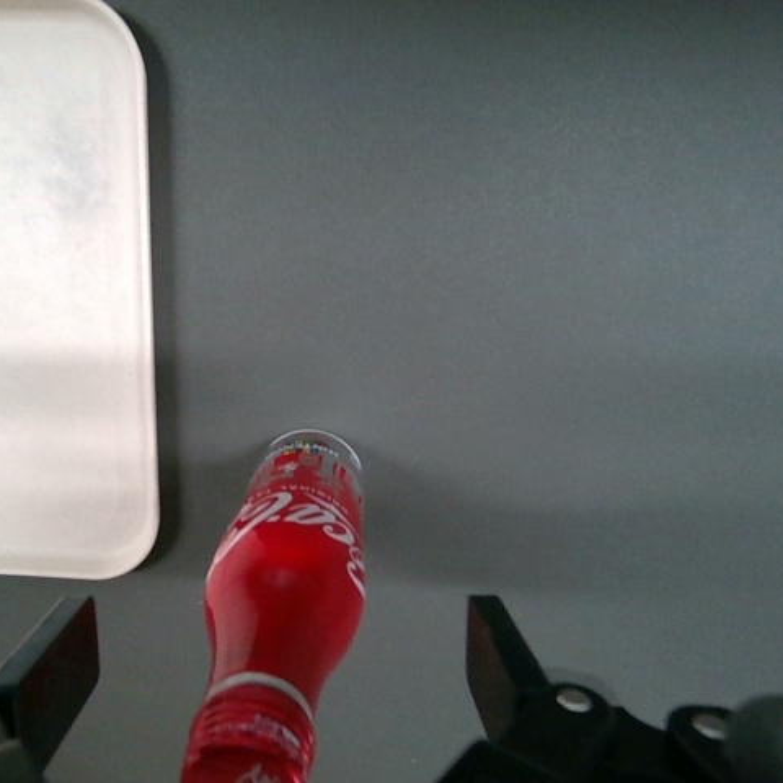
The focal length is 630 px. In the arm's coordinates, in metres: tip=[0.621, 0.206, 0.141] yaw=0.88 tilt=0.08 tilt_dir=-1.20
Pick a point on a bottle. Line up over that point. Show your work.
Bottle: at (292, 589)
Going straight down, the gripper lands at: (286, 551)
Gap right in the image ≈ 0.003 m
Gap up in the image ≈ -0.005 m
Image right, in the arm's axes = (cos(yaw), sin(yaw)) = (cos(0.88), sin(0.88)) = (0.637, 0.771)
Image up, in the arm's axes = (-sin(yaw), cos(yaw)) = (-0.771, 0.637)
Move = gap right × image right + gap up × image up = 0.003 × (0.637, 0.771) + (-0.005) × (-0.771, 0.637) = (0.006, -0.001) m
Target = tip + move = (0.621, 0.206) + (0.006, -0.001) = (0.627, 0.205) m
Distance to move = √(0.006² + (-0.001)²) = 0.006 m
Lined up already (within 0.02 m)? 0.006 < 0.02, so yes
